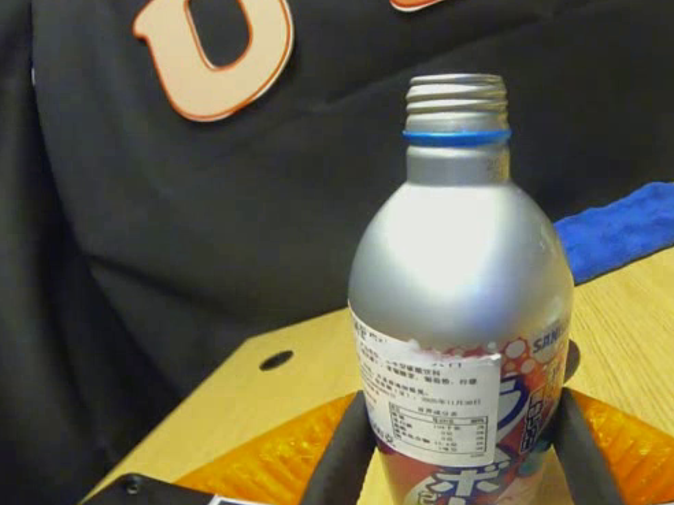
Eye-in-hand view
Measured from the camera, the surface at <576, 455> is 3.9in away.
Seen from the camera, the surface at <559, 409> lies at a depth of 4.8in.
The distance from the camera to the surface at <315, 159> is 23.8in.
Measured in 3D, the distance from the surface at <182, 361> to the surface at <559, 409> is 33.3in.
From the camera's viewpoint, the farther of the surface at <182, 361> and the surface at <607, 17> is the surface at <182, 361>.
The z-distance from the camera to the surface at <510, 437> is 4.1in.
